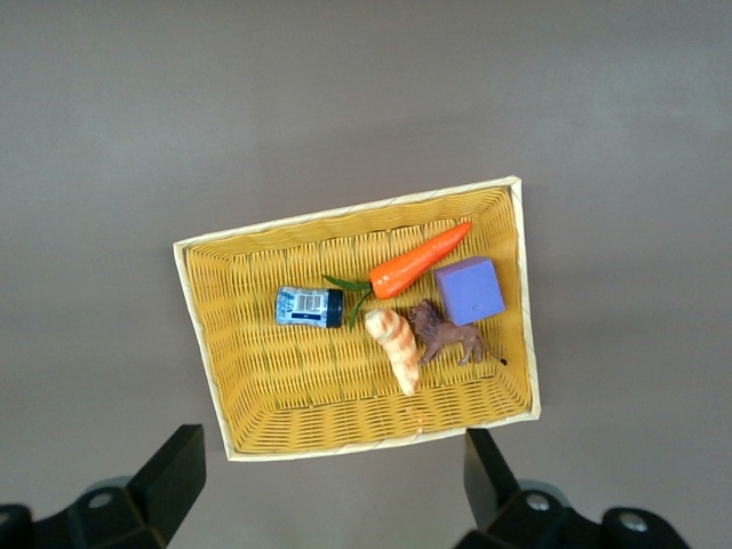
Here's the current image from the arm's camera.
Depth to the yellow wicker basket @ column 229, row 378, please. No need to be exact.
about 22 inches
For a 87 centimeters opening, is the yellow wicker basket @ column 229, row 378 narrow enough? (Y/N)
Y
